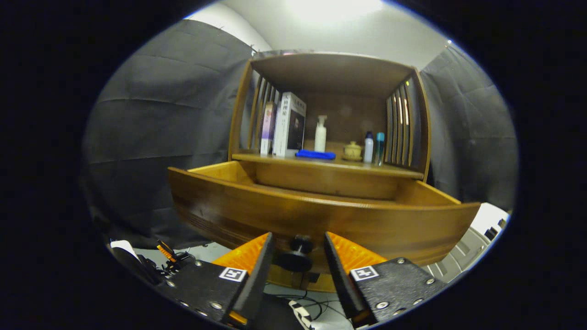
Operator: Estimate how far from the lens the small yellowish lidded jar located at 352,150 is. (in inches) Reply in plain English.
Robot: The estimated depth of the small yellowish lidded jar located at 352,150 from the camera is 21.5 inches.
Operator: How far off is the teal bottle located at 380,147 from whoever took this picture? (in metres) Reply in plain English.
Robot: Relative to the camera, the teal bottle located at 380,147 sits at a depth of 0.541 metres.
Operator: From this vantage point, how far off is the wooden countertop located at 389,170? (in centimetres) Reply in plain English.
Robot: From the lens, the wooden countertop located at 389,170 is about 32.4 centimetres away.
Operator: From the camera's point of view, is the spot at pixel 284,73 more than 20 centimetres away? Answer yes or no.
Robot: yes
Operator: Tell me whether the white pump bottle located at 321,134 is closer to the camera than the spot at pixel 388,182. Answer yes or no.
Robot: no
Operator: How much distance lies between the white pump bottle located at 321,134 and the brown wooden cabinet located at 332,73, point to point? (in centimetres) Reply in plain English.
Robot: A straight line from the white pump bottle located at 321,134 to the brown wooden cabinet located at 332,73 would be 29.2 centimetres long.
